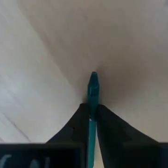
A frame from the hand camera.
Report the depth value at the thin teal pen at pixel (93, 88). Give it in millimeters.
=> 92 mm
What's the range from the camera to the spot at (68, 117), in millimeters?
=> 108 mm
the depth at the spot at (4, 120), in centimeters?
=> 12.0 cm
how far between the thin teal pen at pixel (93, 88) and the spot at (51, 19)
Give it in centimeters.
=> 4.6 cm
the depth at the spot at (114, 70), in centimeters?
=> 8.8 cm
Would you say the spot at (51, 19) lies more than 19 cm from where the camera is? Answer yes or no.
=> No
